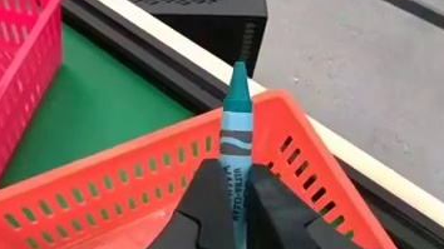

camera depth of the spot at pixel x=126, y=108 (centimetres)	24.5
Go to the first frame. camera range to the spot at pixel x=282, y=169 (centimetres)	20.2
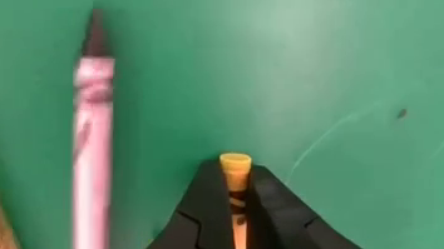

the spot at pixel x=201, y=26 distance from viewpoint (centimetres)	10.2
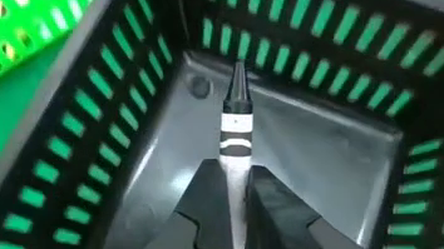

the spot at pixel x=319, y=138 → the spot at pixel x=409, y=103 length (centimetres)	3.1
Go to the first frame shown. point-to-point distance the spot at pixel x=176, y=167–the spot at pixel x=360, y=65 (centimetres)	128.7
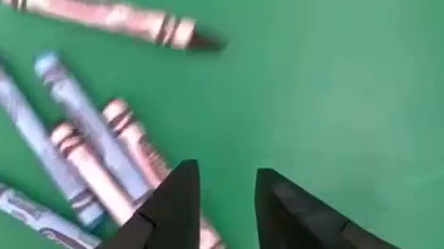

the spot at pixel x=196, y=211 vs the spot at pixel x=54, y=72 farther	spot at pixel x=54, y=72
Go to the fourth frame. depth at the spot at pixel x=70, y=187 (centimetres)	15.2
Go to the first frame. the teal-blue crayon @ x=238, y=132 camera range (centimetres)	10.1
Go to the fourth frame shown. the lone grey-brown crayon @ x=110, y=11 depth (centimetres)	15.6
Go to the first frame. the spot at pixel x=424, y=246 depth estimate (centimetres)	21.2
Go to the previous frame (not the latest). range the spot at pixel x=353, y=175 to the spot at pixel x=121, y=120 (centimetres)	8.1
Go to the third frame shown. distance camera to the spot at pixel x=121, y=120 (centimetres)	12.8
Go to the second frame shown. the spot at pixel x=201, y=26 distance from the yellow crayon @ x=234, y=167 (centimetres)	3.6
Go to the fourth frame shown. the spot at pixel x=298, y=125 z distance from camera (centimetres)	16.1
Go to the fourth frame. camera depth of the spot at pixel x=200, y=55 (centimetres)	16.1
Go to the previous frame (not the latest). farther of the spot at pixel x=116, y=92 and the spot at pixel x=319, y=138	spot at pixel x=319, y=138
